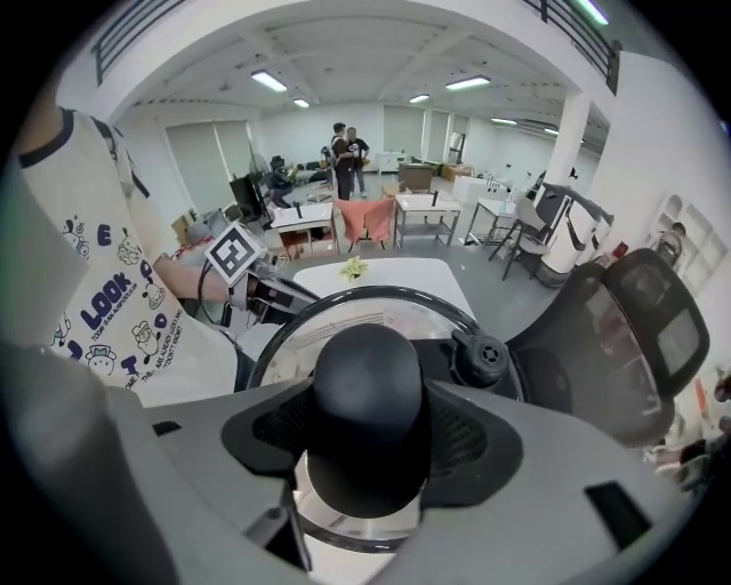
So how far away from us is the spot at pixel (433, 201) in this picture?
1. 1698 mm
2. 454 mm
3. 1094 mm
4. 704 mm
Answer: 1.
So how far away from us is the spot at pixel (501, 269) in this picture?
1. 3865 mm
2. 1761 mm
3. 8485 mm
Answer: 2.
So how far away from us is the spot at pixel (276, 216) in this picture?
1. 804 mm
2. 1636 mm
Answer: 2.
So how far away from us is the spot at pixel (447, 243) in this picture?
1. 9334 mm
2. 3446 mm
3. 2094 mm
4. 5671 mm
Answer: 3.
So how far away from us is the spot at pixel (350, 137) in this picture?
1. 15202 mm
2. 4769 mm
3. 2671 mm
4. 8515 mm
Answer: 3.
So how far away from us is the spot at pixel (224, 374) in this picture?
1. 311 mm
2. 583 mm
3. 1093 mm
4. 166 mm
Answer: 1.
